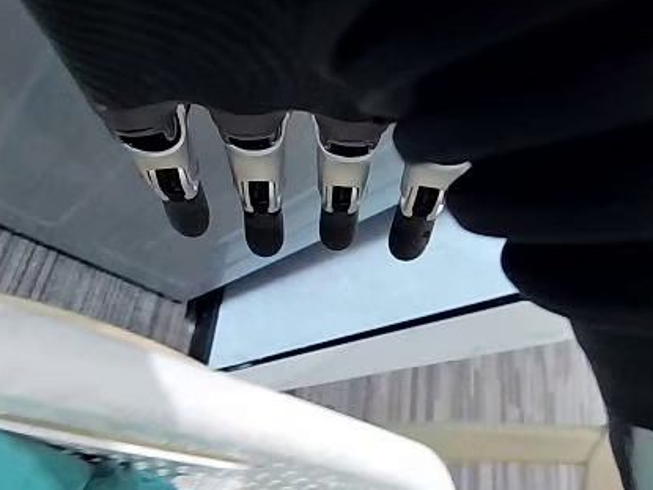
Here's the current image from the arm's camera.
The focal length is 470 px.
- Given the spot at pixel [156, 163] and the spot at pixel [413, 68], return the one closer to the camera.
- the spot at pixel [413, 68]
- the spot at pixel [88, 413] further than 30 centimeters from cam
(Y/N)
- N
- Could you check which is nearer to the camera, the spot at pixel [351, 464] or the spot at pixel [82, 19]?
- the spot at pixel [82, 19]
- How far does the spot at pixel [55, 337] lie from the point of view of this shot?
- roughly 12.4 centimeters
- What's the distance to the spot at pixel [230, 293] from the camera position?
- roughly 84.2 centimeters
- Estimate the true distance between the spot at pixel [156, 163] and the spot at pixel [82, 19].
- roughly 5.8 centimeters
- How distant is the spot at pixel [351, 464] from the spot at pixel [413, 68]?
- roughly 15.7 centimeters
